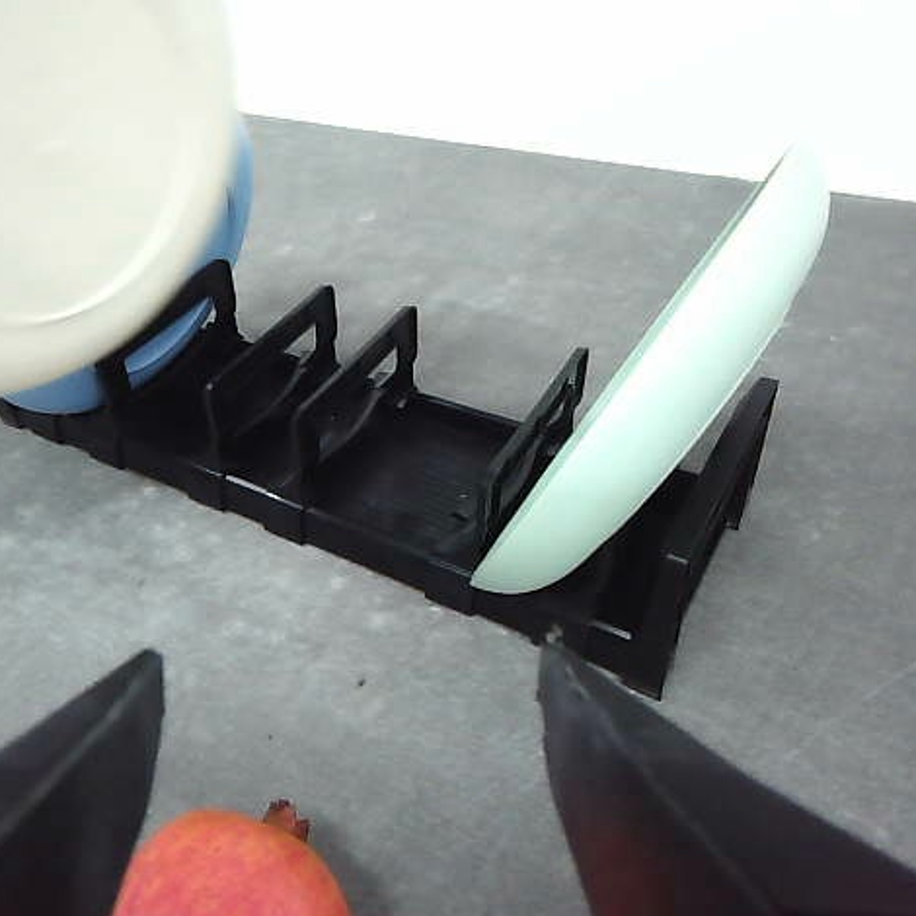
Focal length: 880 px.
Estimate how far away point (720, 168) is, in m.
0.680
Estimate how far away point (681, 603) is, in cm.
31.5
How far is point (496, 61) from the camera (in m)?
0.726
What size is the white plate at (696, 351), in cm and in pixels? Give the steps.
Real size ~ 16.1 cm
Edges: (519, 592), (823, 182)
Size in pixels = sqrt((823 - 519)**2 + (592 - 182)**2) = 510 px
